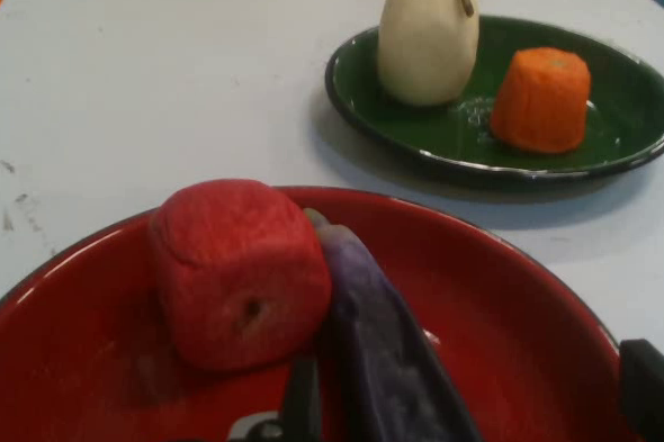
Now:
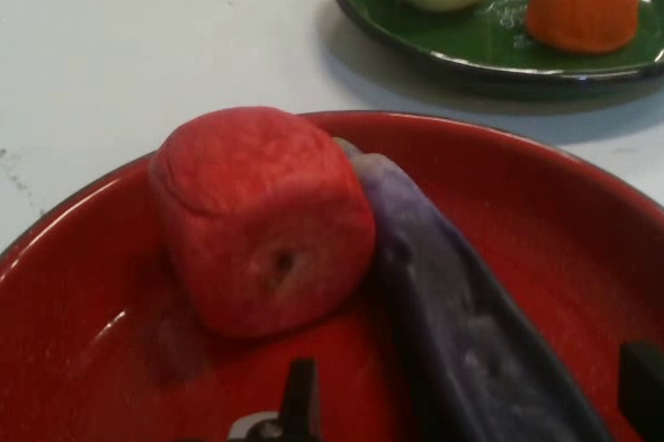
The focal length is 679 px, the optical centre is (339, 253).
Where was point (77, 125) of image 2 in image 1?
[90, 179]
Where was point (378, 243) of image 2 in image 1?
[333, 300]
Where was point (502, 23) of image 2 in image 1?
[470, 120]
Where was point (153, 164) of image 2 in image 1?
[153, 220]
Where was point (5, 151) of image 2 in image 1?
[25, 196]
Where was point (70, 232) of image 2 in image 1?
[77, 270]
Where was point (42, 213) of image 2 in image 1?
[53, 252]
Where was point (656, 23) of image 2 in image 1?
[603, 131]
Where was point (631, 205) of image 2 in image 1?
[546, 286]
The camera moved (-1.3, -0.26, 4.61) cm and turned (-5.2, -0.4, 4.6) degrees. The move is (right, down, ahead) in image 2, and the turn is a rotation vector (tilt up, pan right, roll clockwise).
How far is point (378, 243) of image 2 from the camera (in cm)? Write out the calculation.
Same point in image 1: (333, 300)
Lens distortion: small
Corrected for the turn = (333, 300) rotated by (5.2, 0.4, -4.6) degrees = (339, 239)
Parallax in x = 339 - 378 = -39 px
Pixels from centre = 339 - 339 = 0 px
Depth = (focal length · move right - pixels from centre · move ahead) / parallax = (679 · (-1.3) - 0 · 4.61) / (-39) = (-882.7 - 0) / (-39) = -882.7 / (-39) = 22.6 cm
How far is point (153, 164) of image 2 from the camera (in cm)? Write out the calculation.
Same point in image 1: (153, 220)
Lens distortion: small
Corrected for the turn = (153, 220) rotated by (5.2, 0.4, -4.6) degrees = (152, 173)
Parallax in y = 173 - 164 = 9 px, too small to triangulate
Estimated depth ≈ 22.7 cm
